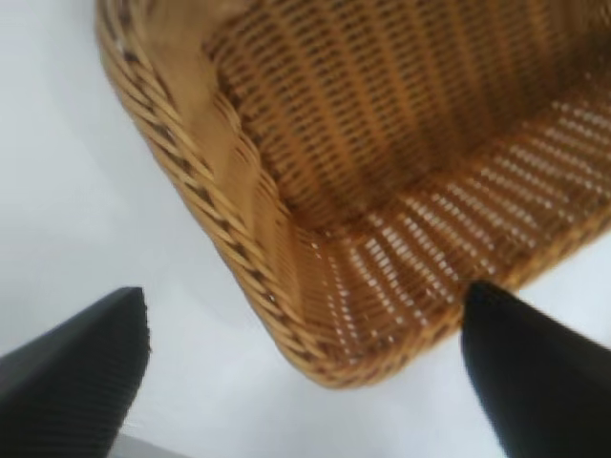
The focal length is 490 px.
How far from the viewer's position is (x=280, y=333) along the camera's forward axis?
19.6 centimetres

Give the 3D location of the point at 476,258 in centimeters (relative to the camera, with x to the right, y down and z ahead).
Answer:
(8.1, 2.1, 24.3)

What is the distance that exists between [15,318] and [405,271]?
194 millimetres

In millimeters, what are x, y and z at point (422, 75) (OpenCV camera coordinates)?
(59, -75, 266)

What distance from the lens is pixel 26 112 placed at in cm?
22.3

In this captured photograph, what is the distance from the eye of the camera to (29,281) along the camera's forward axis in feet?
0.790

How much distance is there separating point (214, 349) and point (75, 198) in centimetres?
12.1

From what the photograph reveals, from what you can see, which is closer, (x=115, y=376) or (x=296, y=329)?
(x=115, y=376)

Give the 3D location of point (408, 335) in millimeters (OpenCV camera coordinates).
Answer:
(44, 54, 224)

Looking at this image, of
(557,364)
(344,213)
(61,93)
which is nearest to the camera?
(557,364)

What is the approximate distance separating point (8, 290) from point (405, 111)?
220mm

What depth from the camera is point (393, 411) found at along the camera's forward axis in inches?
14.74

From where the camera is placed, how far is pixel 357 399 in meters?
0.359

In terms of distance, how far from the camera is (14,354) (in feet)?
0.284

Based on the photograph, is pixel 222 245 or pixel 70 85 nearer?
pixel 222 245

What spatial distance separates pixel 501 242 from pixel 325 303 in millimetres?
93

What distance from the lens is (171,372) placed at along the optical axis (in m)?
0.297

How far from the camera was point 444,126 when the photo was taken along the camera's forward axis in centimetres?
28.0

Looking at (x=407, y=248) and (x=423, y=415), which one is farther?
(x=423, y=415)

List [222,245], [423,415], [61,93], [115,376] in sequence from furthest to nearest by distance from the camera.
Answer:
[423,415]
[61,93]
[222,245]
[115,376]

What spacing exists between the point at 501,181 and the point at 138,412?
254 mm

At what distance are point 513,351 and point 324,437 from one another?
29.6 cm

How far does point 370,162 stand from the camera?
275mm
